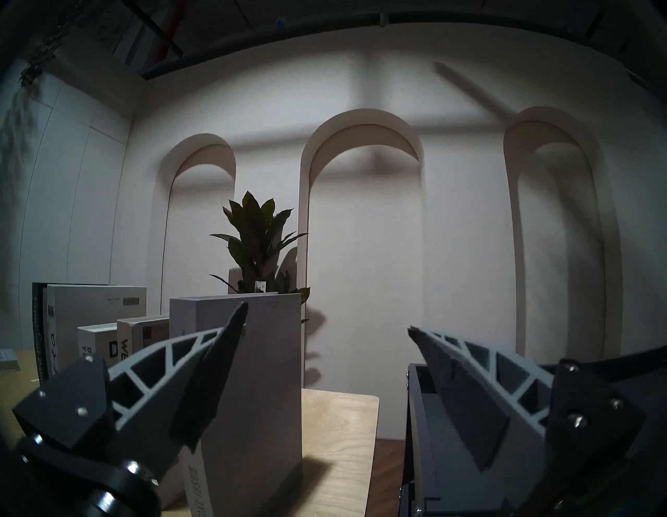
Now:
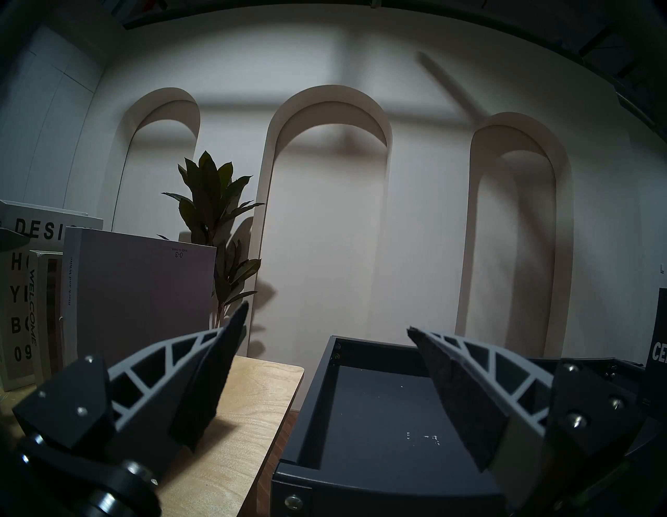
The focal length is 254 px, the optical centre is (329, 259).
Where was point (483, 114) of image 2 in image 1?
[510, 113]
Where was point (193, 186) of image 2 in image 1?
[239, 225]
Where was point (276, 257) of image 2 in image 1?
[325, 283]
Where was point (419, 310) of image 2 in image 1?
[476, 322]
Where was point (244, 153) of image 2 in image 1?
[281, 188]
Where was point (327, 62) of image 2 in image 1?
[347, 87]
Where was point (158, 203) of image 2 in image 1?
[207, 245]
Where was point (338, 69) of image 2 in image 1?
[358, 93]
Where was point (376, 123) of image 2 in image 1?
[404, 139]
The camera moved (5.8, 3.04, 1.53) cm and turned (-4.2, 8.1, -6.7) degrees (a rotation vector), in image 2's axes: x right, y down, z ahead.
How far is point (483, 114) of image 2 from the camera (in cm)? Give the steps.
In image 1: (510, 113)
Lens distortion: too large to triangulate
Depth by eye ≈ 148.5 cm
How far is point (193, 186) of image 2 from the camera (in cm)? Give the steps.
In image 1: (239, 225)
Lens distortion: small
With the camera's turn undone = (239, 225) rotated by (4.2, -8.1, 6.7) degrees = (201, 190)
Shift in x = 201 − 193 = 8 px, too small to triangulate
Depth by eye ≈ 125.7 cm
